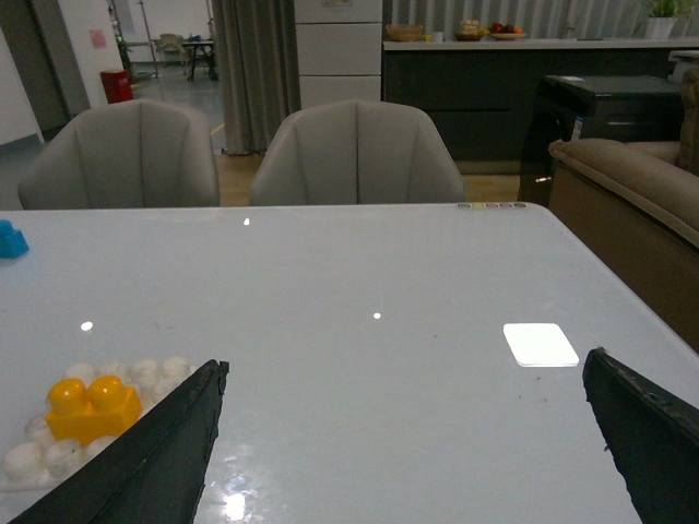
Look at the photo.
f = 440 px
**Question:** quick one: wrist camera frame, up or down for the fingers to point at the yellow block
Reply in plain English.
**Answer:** The answer is down.

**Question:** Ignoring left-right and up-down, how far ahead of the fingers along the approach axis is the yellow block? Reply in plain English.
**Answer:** About 175 mm, forward only.

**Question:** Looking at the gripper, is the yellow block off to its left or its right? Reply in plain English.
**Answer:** Left!

